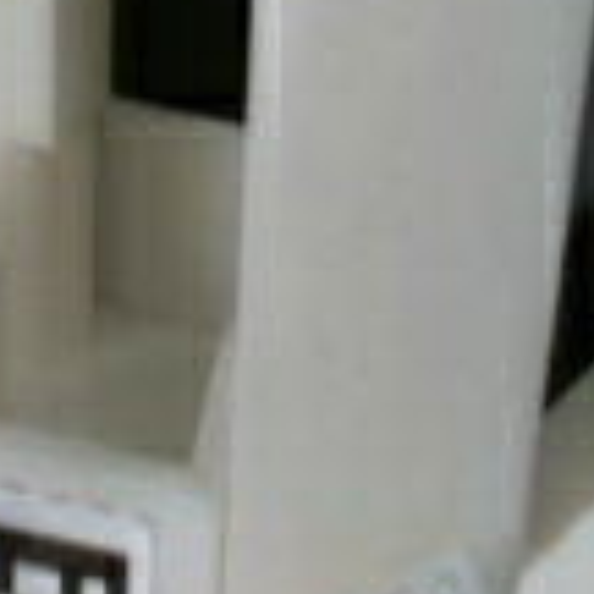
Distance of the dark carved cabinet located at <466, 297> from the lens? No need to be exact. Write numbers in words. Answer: Not found.
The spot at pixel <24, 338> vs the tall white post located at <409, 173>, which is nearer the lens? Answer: The tall white post located at <409, 173>.
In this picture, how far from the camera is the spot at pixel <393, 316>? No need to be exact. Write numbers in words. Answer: Four inches.
